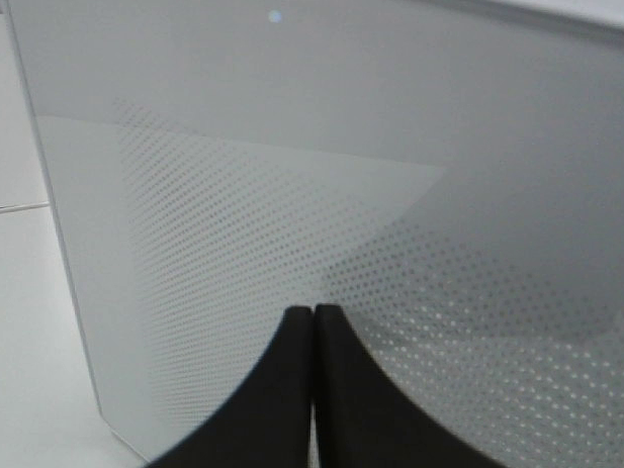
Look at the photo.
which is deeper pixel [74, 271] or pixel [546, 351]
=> pixel [74, 271]
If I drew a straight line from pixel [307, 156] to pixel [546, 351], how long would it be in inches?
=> 2.4
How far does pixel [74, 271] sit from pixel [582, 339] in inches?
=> 7.0
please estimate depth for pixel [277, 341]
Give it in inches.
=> 3.9
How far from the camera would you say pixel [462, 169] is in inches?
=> 3.6
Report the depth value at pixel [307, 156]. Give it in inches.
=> 4.3
